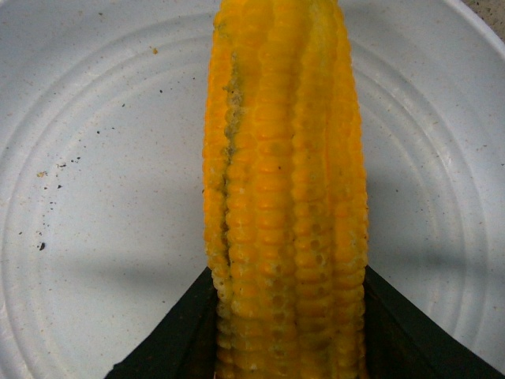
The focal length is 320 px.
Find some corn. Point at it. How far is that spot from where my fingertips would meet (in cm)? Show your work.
Where the fingertips would meet: pixel (277, 263), depth: about 10.0 cm
Corn: pixel (286, 237), depth: about 7.0 cm
Forward = object depth - fingertip depth = 7.0 - 10.0 = -3.0 cm
Right of the fingertips: about 0.0 cm
Down from the fingertips: about -1.3 cm
Distance = sqrt(forward^2 + right^2 + down^2) = sqrt((-3.0)^2 + 0.0^2 + (-1.3)^2) = 3.3 cm
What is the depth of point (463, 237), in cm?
11.7
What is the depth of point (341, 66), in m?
0.076
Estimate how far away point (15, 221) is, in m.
0.115
